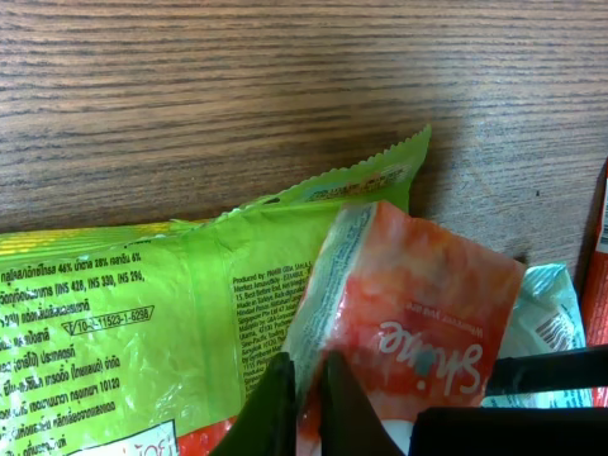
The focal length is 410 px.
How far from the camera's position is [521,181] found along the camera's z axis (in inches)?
6.46

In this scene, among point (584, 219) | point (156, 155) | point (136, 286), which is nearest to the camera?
point (136, 286)

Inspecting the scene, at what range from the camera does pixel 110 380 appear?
0.097 meters

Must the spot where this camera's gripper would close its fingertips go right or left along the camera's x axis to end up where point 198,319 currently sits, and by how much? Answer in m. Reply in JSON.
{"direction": "left", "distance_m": 0.027}

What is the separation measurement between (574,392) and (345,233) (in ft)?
0.412

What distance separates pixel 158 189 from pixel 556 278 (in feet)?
0.509

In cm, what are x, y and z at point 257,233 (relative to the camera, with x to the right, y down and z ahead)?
(-1.2, 0.2, 11.0)

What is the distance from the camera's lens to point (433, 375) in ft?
0.333

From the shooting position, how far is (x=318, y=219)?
115mm

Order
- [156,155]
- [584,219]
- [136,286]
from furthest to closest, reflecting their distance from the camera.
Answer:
1. [584,219]
2. [156,155]
3. [136,286]

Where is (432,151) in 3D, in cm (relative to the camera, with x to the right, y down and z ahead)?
(4.7, -2.8, 14.8)

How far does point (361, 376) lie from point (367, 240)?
0.108ft

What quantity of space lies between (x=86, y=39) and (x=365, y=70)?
0.267 feet

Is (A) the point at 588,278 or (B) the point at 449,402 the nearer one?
(B) the point at 449,402

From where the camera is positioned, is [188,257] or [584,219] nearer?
[188,257]

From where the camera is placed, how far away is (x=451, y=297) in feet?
0.340

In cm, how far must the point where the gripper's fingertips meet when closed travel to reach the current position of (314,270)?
2.9

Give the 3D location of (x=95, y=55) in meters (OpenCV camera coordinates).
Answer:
(-0.055, -0.046, 0.109)

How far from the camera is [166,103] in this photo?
0.385ft

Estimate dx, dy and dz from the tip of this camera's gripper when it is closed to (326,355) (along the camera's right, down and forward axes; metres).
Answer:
(0.004, -0.004, 0.000)

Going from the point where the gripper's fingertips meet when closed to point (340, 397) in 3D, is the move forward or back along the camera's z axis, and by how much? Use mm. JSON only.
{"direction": "back", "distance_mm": 24}

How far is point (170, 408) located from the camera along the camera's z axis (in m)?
0.103

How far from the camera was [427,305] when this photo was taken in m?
0.102

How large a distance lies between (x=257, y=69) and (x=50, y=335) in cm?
8.9

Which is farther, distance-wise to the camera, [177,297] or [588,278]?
[588,278]

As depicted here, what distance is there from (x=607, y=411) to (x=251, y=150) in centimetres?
10.7

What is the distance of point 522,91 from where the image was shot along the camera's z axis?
0.508ft
